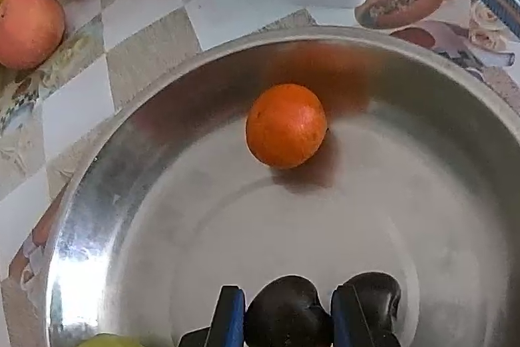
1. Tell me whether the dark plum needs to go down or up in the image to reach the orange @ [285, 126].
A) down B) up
B) up
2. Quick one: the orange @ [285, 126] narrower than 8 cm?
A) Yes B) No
A) Yes
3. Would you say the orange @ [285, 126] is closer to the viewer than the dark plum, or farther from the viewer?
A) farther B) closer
A) farther
